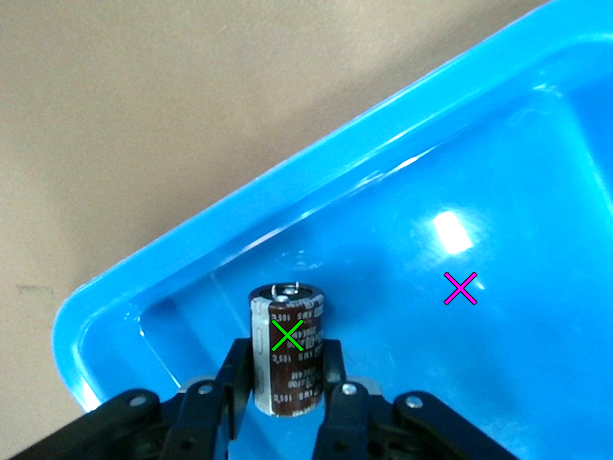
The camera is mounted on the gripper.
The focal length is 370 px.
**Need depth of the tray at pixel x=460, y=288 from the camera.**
It's 16.5 cm away.

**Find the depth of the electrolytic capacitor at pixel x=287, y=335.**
Estimated at 13.8 cm.

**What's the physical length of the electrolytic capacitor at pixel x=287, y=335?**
Looks like 5.2 cm.

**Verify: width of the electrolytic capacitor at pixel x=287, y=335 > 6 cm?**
No.

